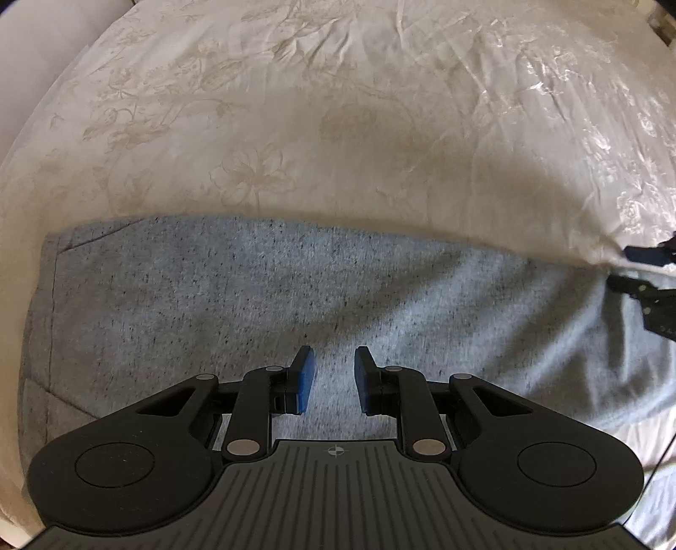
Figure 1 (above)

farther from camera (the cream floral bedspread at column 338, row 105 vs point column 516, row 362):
The cream floral bedspread at column 338, row 105.
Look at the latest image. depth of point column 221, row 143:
0.27 metres.
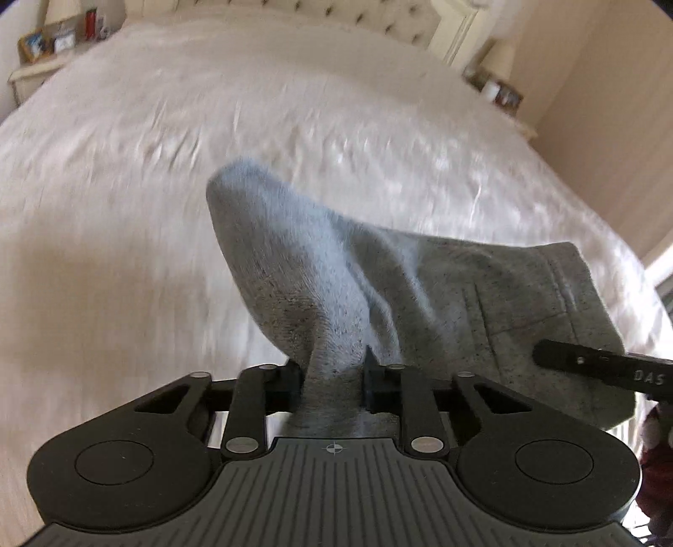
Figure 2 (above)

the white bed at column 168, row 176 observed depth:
0.38 metres.
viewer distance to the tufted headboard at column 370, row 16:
1.09 metres.
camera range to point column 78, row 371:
0.21 metres.
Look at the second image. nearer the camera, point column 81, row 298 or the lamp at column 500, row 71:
Point column 81, row 298.
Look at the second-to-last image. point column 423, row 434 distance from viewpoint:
0.07 metres.
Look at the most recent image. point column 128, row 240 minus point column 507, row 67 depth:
-0.90 metres.
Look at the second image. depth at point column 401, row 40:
1.18 metres.
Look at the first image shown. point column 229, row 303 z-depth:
0.22 metres.
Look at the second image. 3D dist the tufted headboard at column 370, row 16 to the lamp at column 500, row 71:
0.74 metres.
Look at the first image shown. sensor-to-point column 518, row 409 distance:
0.07 metres.
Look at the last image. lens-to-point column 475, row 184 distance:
0.61 metres.
